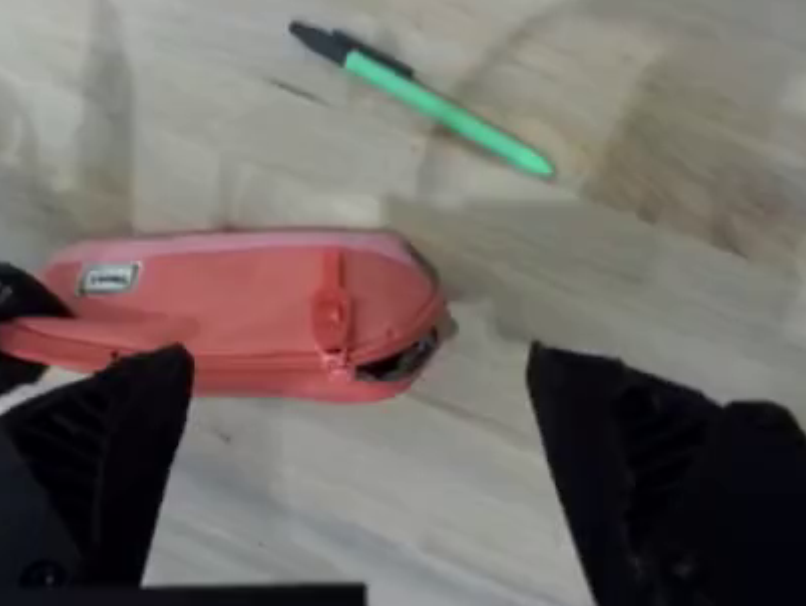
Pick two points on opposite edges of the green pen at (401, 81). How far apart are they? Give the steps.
Actual size: about 14.3 cm
Endpoints: (298, 22), (554, 170)
Apparent size = sqrt((554 - 298)^2 + (170 - 22)^2) = 296 px
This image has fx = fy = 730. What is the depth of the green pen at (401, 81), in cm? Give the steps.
Depth = focal length * actual size / apparent size = 730 * 14.3 / 296 = 35.3 cm
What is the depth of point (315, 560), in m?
0.460
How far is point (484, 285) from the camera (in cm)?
38.1
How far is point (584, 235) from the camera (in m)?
0.361
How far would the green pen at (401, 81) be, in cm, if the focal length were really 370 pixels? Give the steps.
Depth = focal length * actual size / apparent size = 370 * 14.3 / 296 = 17.9 cm
